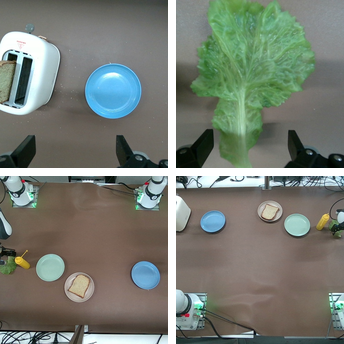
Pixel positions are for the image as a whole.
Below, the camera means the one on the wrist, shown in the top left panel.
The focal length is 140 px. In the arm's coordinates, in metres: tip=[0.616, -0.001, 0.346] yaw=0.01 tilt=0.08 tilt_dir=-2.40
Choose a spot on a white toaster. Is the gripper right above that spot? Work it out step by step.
White toaster: pixel (41, 81)
Spot straight below the gripper: (87, 90)
Error right in the image ≈ -0.117 m
Error up in the image ≈ 0.049 m
Image right, in the arm's axes = (cos(yaw), sin(yaw)) = (cos(0.01), sin(0.01)) = (1.000, 0.010)
Image up, in the arm's axes = (-sin(yaw), cos(yaw)) = (-0.010, 1.000)
Move = error right * image right + error up * image up = -0.117 * (1.000, 0.010) + 0.049 * (-0.010, 1.000) = (-0.117, 0.048) m
New position = tip + move = (0.616, -0.001) + (-0.117, 0.048) = (0.499, 0.047) m
Distance to move = sqrt((-0.117)^2 + 0.048^2) = 0.126 m
Lined up (within 0.02 m)? 0.126 >= 0.02, so no
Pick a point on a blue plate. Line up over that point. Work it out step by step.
Blue plate: pixel (113, 90)
Spot straight below the gripper: (87, 90)
Error right in the image ≈ 0.095 m
Error up in the image ≈ -0.003 m
Image right, in the arm's axes = (cos(yaw), sin(yaw)) = (cos(0.01), sin(0.01)) = (1.000, 0.010)
Image up, in the arm's axes = (-sin(yaw), cos(yaw)) = (-0.010, 1.000)
Move = error right * image right + error up * image up = 0.095 * (1.000, 0.010) + (-0.003) * (-0.010, 1.000) = (0.095, -0.002) m
New position = tip + move = (0.616, -0.001) + (0.095, -0.002) = (0.711, -0.003) m
Distance to move = sqrt(0.095^2 + (-0.002)^2) = 0.095 m
Already lined up (within 0.02 m)? 0.095 >= 0.02, so no
